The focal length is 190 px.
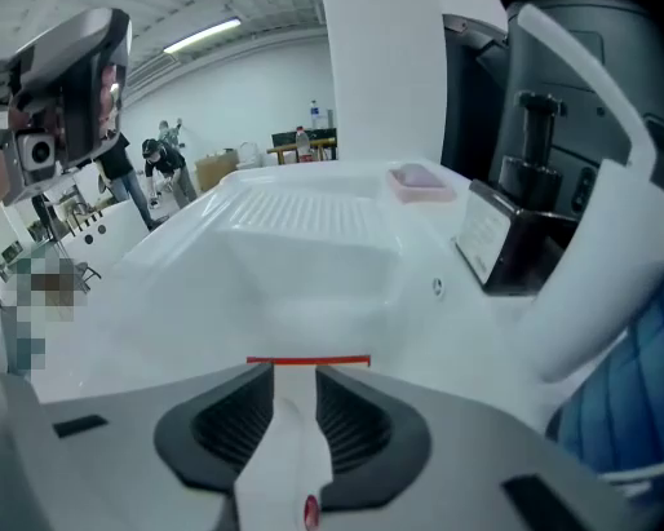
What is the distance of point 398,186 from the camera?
28.0cm

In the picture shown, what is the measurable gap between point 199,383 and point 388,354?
0.24 metres

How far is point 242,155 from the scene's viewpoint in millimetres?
3246

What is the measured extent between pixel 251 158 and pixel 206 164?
2.826 feet

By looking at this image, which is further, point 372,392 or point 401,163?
point 401,163

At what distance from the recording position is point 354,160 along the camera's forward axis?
1.416 ft

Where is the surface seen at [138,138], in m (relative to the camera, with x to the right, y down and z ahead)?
(-4.323, -3.065, 2.733)

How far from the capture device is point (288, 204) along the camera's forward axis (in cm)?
35.5

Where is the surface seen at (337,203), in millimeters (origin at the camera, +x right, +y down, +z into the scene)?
(13, -121, 375)

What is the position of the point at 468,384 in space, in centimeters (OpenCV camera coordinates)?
(9.7, 8.0, 11.2)

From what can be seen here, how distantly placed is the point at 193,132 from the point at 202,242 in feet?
15.35

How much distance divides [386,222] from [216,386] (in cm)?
32.6

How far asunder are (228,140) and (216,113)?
0.60 meters

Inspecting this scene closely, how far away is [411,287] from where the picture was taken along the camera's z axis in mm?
244

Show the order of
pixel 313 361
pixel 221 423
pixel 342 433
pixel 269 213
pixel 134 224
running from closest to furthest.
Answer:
pixel 221 423, pixel 342 433, pixel 313 361, pixel 269 213, pixel 134 224

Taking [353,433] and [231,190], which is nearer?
[353,433]

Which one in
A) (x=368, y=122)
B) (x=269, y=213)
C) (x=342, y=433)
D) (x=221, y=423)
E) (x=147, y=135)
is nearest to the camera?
(x=221, y=423)

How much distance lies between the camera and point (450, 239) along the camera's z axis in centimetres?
19.5

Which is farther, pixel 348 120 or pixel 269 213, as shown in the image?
pixel 348 120

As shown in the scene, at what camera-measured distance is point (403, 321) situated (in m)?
0.25

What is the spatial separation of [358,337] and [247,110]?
422.5 centimetres

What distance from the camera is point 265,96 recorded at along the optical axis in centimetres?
271.5

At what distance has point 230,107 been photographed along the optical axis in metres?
2.78
